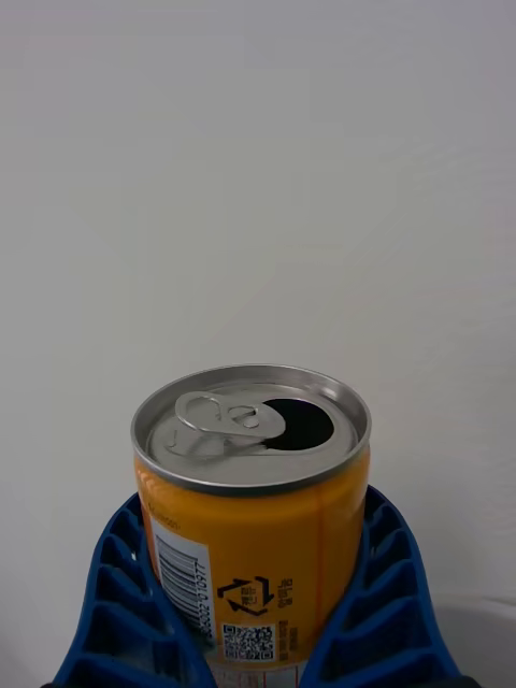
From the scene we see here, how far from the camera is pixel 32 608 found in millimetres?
391

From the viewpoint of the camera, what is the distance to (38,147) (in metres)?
0.260

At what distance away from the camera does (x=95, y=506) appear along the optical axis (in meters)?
0.307

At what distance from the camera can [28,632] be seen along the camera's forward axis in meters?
0.412

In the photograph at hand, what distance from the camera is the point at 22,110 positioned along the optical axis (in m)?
0.261

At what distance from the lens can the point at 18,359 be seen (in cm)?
30.4

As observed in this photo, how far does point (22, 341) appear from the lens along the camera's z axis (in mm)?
299

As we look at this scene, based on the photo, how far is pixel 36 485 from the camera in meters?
0.323

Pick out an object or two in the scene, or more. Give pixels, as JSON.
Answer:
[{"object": "can", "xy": [253, 516]}]
